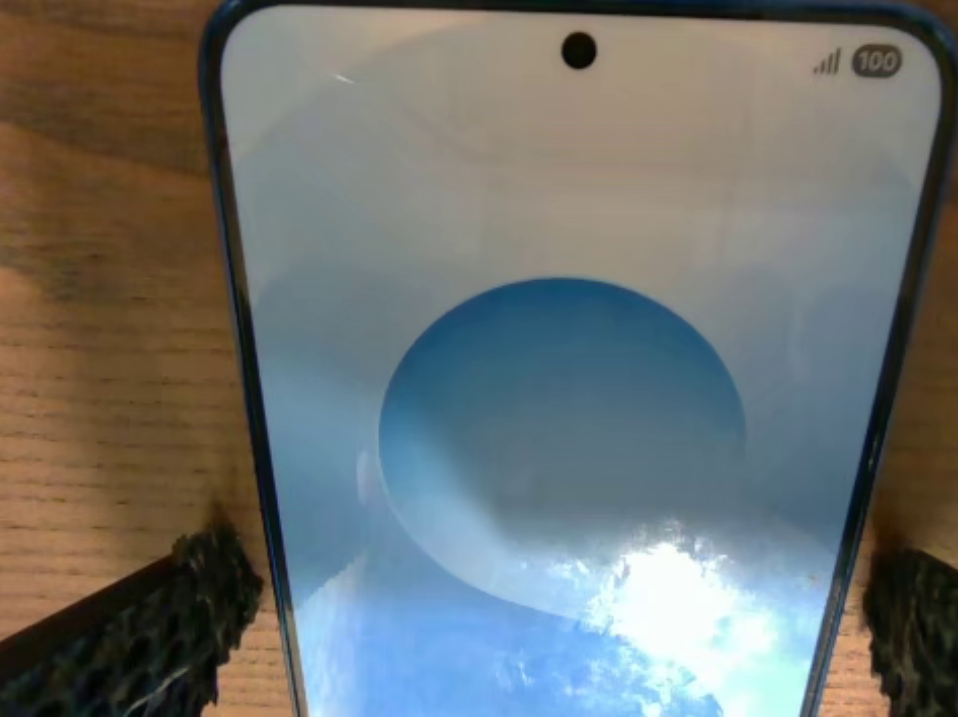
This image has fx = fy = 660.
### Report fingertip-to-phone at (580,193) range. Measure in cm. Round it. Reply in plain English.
Roughly 6 cm.

